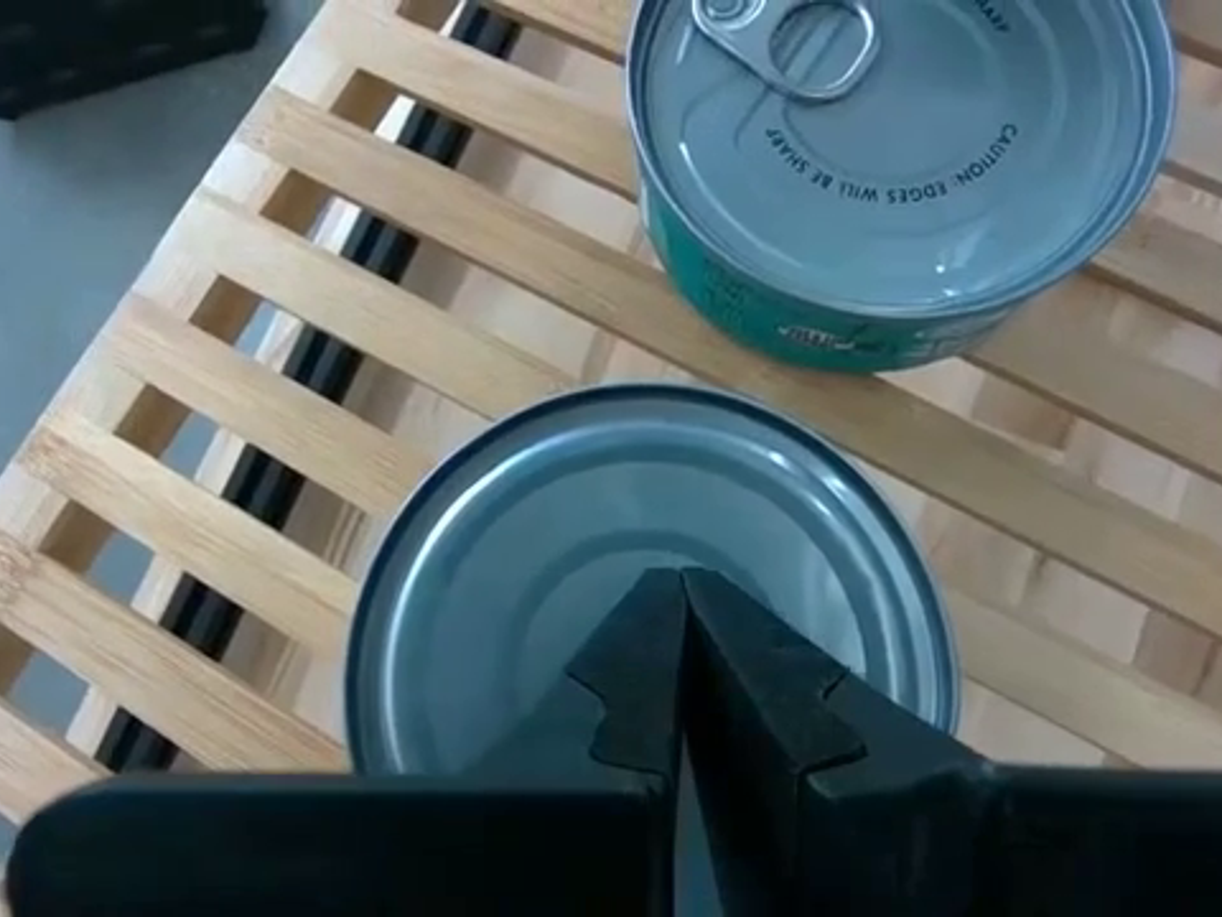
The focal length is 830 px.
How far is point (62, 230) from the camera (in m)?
1.331
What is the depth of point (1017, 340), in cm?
15.3
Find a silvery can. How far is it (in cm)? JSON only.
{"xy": [530, 561], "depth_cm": 11.8}
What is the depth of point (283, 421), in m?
0.161
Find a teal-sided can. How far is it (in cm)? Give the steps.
Location: (897, 166)
Edges: (642, 187), (1149, 187)
Span in the image = 1149 - 642 = 507 px
Real span: about 7.5 cm
Depth = focal length * real span / span in the image = 830 * 7.5 / 507 = 12.3 cm
